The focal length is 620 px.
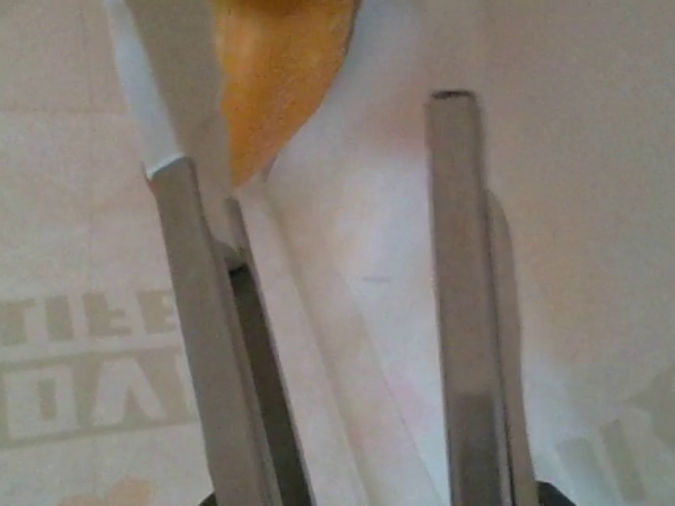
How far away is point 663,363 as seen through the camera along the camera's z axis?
13.7cm

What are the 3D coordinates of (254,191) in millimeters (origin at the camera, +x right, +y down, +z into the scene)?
(-32, -24, 247)

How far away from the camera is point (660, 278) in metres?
0.134

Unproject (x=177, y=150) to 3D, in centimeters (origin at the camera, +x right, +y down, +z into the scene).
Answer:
(-2.3, -1.4, 9.0)

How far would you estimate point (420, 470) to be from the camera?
21.0 centimetres

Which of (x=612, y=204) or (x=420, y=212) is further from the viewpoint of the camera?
(x=420, y=212)

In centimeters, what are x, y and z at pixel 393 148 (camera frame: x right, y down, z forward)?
(1.7, -3.1, 18.8)

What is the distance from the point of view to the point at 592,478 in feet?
0.516

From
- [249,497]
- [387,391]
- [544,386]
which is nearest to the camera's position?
[249,497]

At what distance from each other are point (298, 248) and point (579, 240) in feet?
0.374

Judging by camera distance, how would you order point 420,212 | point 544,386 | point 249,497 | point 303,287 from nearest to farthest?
point 249,497 < point 544,386 < point 420,212 < point 303,287

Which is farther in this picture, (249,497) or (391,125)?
(391,125)

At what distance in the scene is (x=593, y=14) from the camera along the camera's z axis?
134mm

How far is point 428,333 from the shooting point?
19.3cm

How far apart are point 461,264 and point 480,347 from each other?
0.45 inches

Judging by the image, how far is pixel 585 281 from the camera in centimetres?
14.8

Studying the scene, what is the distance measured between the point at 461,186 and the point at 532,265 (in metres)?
0.084

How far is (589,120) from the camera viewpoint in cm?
14.0

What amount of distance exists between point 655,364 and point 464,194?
0.087m

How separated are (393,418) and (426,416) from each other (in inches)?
0.67

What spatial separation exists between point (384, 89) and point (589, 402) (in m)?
0.106

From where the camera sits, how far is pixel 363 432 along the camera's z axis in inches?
9.07

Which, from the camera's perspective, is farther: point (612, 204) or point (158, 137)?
point (612, 204)
